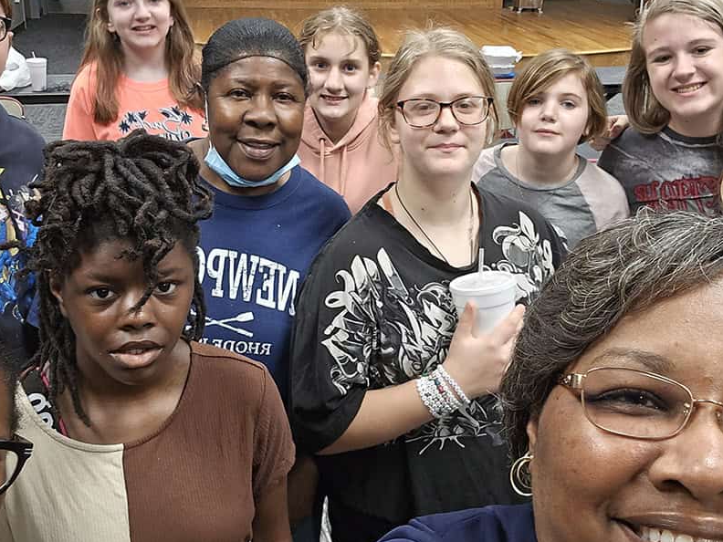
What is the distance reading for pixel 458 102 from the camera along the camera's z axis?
165cm

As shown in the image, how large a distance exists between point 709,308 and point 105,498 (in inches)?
35.5

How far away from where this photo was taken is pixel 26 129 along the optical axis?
6.11 ft

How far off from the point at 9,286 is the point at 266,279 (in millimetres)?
536

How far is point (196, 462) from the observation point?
4.11 feet

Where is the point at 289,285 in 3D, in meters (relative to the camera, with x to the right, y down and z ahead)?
(-0.15, 0.03, 1.66)

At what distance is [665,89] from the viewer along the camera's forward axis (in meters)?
2.03

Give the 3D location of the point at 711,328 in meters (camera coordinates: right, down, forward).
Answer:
(0.39, 0.06, 0.85)

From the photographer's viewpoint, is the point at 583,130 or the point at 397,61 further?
the point at 583,130

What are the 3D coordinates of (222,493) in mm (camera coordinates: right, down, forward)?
(-223, 356, 1259)

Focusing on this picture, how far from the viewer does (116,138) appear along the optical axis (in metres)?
2.52

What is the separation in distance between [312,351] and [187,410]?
1.02 feet

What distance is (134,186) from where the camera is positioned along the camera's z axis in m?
1.27

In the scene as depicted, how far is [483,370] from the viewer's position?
1.44 metres

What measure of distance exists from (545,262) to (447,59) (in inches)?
19.0

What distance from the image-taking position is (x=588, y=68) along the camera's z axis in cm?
218

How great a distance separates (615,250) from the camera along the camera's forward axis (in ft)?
3.15

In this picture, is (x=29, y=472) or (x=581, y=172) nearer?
(x=29, y=472)

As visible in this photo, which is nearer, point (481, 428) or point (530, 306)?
point (530, 306)

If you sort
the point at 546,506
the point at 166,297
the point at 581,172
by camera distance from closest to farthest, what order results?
1. the point at 546,506
2. the point at 166,297
3. the point at 581,172

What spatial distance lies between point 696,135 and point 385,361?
3.80ft

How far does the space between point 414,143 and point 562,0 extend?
12.3 metres

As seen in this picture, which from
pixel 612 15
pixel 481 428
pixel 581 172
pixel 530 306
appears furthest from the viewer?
pixel 612 15
